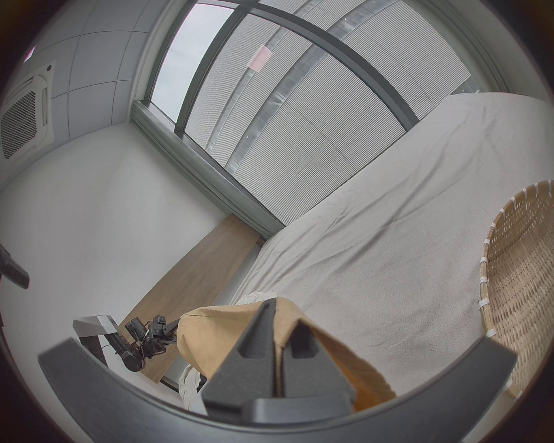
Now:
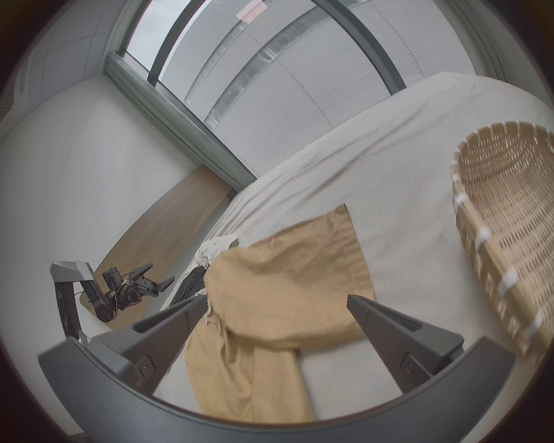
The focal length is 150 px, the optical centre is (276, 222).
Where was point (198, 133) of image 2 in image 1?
[227, 185]
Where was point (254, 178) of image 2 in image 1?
[283, 225]
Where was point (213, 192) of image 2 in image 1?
[243, 240]
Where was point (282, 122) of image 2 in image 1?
[306, 171]
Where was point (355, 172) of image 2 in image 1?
[393, 236]
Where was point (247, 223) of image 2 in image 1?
[285, 280]
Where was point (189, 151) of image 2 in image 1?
[219, 201]
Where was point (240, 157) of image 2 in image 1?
[267, 206]
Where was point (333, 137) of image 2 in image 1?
[360, 186]
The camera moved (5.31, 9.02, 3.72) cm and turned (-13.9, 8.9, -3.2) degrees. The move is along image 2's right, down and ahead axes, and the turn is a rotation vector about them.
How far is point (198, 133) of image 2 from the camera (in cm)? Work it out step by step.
Match in image 1: (227, 185)
Lens distortion: too large to triangulate
Depth by eye ≈ 110.7 cm
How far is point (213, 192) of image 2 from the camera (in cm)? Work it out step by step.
Match in image 1: (243, 240)
Lens distortion: small
With the camera's turn undone = (243, 240) rotated by (13.9, -8.9, 3.2) degrees = (217, 201)
Disparity in y = 201 - 192 = 9 px, too small to triangulate
Depth by eye ≈ 132.3 cm
